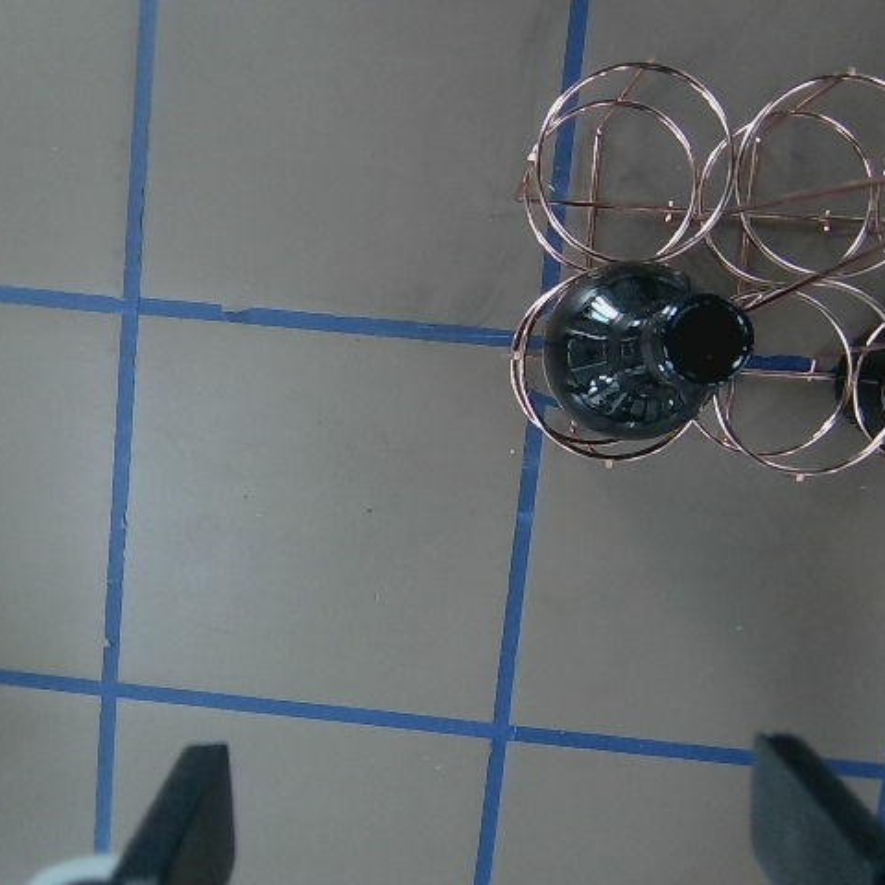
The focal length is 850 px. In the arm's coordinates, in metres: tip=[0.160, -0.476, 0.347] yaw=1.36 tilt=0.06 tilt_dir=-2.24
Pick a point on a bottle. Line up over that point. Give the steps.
Bottle: at (642, 349)
Going straight down, the gripper lands at: (479, 502)
Offset right in the picture ≈ 0.051 m
Offset up in the picture ≈ 0.080 m
Picture right, in the arm's axes = (cos(yaw), sin(yaw)) = (cos(1.36), sin(1.36)) = (0.209, 0.978)
Picture up, in the arm's axes = (-sin(yaw), cos(yaw)) = (-0.978, 0.209)
Move = offset right · picture right + offset up · picture up = 0.051 · (0.209, 0.978) + 0.080 · (-0.978, 0.209) = (-0.068, 0.067) m
New position = tip + move = (0.160, -0.476) + (-0.068, 0.067) = (0.092, -0.409) m
Distance to move = √((-0.068)² + 0.067²) = 0.095 m
Lined up before moving (within 0.02 m)? 0.095 ≥ 0.02, so no
